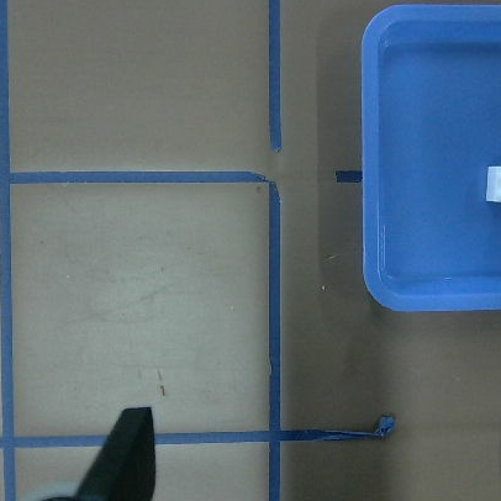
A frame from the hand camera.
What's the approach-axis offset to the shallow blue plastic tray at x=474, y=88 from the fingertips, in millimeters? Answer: Approx. 385 millimeters
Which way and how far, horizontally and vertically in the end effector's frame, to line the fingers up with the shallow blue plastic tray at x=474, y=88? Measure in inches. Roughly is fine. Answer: Right: 6 inches, then up: 5 inches
